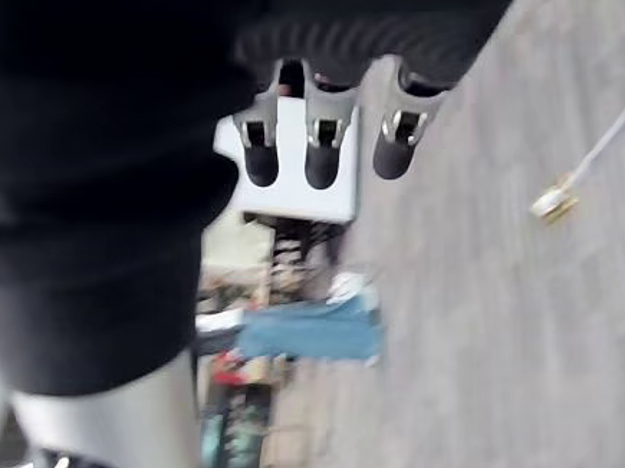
Say the depth of the point at (318,101). Round it. Tell me briefly.
The point at (318,101) sits 0.14 m from the camera.
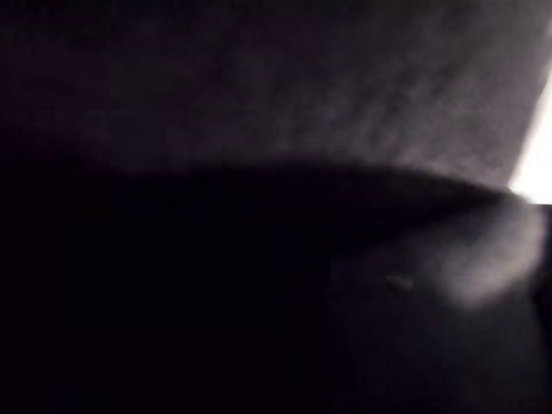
Say the depth of the point at (429,107). Round it. Tell me briefly.
The point at (429,107) sits 0.05 m from the camera.
